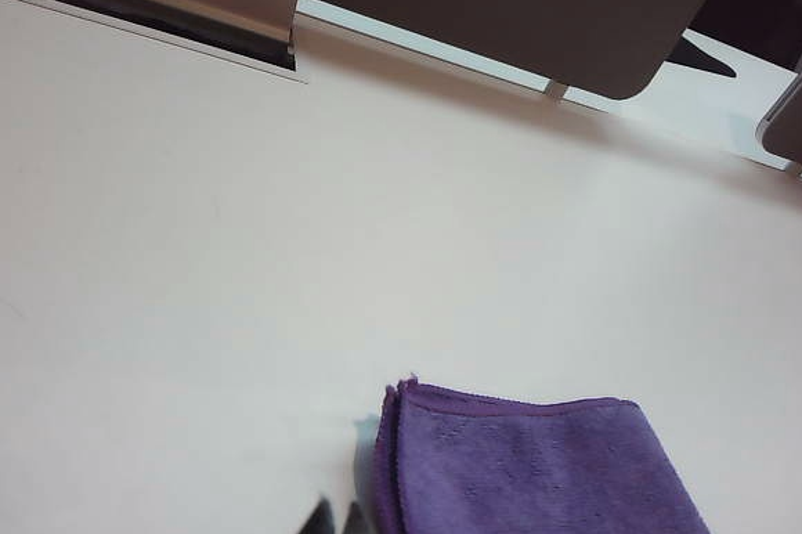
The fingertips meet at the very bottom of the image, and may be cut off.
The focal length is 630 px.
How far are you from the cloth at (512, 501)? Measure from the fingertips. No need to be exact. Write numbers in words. nineteen centimetres
